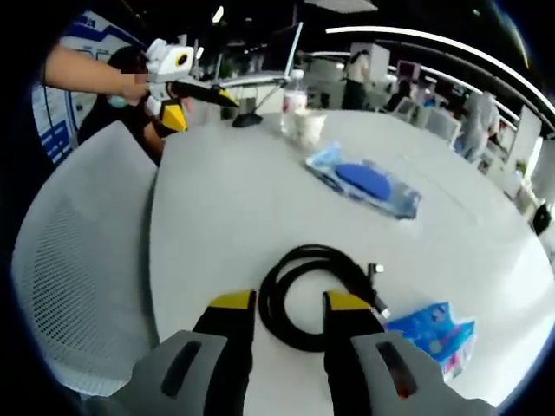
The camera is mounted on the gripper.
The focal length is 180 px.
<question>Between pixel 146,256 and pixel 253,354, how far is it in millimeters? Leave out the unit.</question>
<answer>198</answer>
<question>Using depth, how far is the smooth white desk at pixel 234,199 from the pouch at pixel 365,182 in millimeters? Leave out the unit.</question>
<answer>217</answer>
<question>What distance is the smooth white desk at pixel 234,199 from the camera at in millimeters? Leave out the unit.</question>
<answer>267</answer>
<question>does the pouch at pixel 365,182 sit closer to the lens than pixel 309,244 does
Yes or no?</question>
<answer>No</answer>
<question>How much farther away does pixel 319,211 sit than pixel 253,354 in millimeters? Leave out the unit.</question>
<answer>133</answer>
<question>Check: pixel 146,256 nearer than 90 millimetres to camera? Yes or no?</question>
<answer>No</answer>
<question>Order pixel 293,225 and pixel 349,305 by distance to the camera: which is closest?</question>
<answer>pixel 349,305</answer>
